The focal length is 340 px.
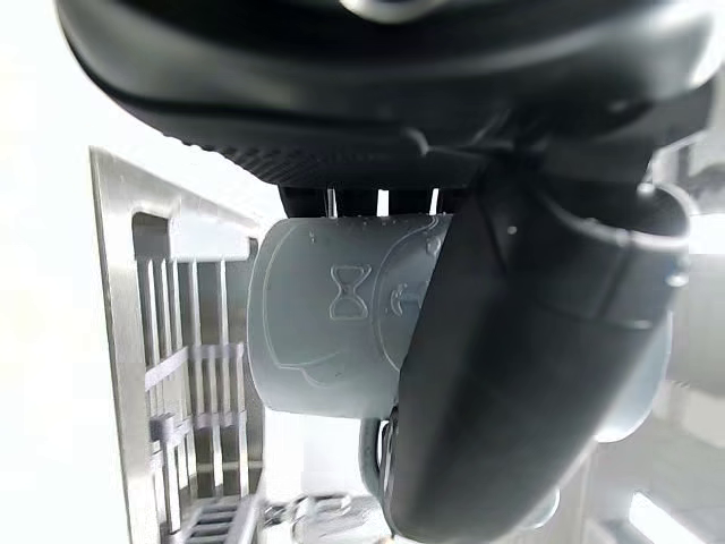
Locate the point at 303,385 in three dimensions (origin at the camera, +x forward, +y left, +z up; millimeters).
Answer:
(86, 20, -25)

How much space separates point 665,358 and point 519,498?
0.047 metres

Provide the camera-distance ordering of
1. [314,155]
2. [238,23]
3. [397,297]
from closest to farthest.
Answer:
[238,23] < [314,155] < [397,297]

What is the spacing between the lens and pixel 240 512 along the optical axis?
45.6 centimetres

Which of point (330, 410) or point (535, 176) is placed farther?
point (330, 410)

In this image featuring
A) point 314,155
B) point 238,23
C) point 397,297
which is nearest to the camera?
point 238,23

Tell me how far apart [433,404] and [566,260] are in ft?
0.107

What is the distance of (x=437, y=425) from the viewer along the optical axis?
5.9 centimetres

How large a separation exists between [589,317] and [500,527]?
0.049 metres

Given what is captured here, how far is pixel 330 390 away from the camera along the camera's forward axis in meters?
0.084

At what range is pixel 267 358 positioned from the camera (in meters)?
0.088

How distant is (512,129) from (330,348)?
2.38 inches

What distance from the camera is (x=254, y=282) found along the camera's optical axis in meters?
0.091

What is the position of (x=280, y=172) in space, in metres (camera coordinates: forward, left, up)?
(0.074, 0.022, 0.025)

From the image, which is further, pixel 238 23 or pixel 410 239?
pixel 410 239

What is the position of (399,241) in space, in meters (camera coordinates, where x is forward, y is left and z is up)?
(0.084, -0.005, 0.011)

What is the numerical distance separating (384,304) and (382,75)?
1.96 inches

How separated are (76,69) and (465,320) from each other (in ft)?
0.671

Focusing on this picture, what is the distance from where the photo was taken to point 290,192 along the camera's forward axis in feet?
0.341

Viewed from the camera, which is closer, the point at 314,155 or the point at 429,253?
the point at 314,155

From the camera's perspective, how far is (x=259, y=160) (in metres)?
0.064

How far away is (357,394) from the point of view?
0.272 ft

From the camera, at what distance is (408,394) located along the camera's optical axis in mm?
67
